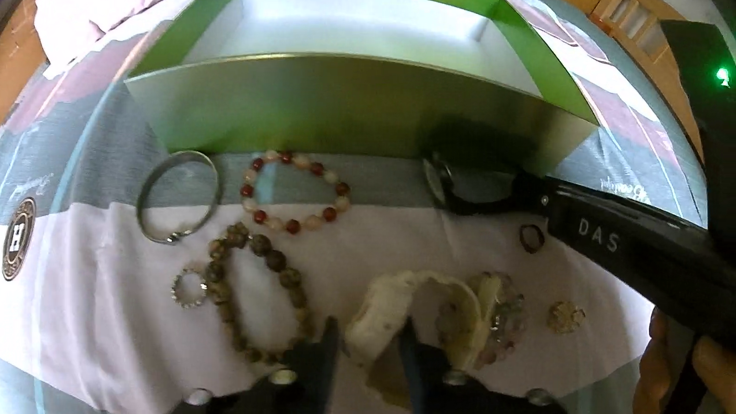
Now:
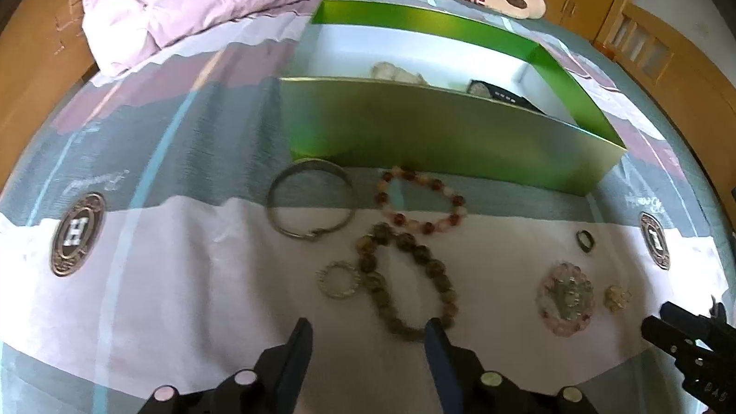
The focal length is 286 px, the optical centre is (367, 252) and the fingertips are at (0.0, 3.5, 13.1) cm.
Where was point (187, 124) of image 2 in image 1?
[98, 120]
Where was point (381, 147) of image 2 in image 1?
[262, 128]
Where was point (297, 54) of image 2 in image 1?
[164, 40]
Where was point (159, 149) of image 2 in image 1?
[76, 148]
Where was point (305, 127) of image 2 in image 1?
[162, 120]
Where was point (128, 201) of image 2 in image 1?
[49, 206]
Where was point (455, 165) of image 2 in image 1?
[354, 143]
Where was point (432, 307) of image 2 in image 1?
[284, 326]
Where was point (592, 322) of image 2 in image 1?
[518, 350]
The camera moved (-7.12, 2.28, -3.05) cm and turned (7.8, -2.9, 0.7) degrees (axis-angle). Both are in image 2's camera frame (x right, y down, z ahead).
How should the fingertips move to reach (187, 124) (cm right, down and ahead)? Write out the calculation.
Same point in image 1: (98, 120)
Lens distortion: too large to triangulate
Estimated depth ≈ 20.5 cm
Right of the camera ≈ -16.7 cm
Down from the camera ≈ -11.8 cm
Offset = (right, down, depth) − fingertips = (-16.7, -11.8, 20.5) − (0.0, 3.5, 13.1) = (-16.7, -15.3, 7.4) cm
Between the fingers? no
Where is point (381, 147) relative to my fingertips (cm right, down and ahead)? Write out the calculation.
Same point in image 1: (262, 128)
Lens distortion: too large to triangulate
Estimated depth ≈ 18.2 cm
Right of the camera ≈ 0.9 cm
Down from the camera ≈ -7.0 cm
Offset = (right, down, depth) − fingertips = (0.9, -7.0, 18.2) − (0.0, 3.5, 13.1) = (0.9, -10.5, 5.1) cm
Between the fingers? no
